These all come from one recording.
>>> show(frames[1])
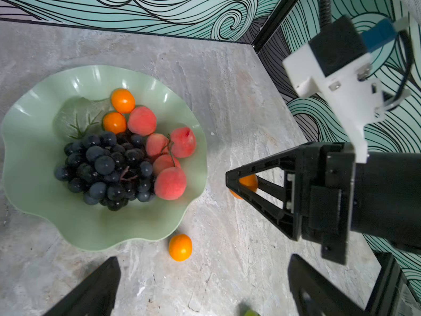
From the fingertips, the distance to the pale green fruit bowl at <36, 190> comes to 19 centimeters.
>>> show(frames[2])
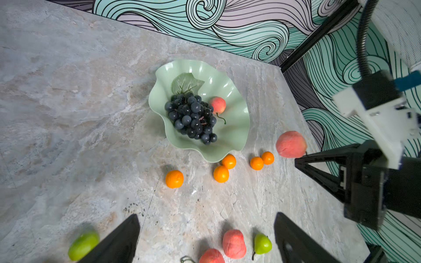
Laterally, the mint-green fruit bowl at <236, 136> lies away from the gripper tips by 7 centimeters to the right.
